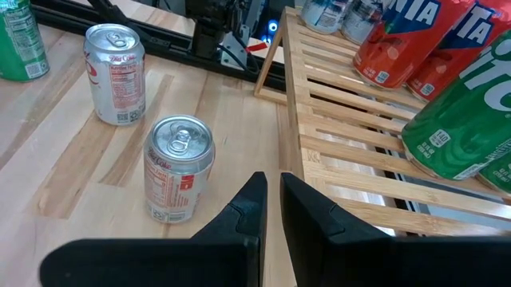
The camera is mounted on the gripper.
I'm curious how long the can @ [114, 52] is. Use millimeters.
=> Best guess, 126 mm.
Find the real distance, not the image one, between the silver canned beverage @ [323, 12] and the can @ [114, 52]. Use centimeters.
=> My estimate is 25.7 cm.
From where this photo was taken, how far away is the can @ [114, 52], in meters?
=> It's 0.282 m away.
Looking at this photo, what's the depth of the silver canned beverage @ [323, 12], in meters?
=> About 0.332 m from the camera.
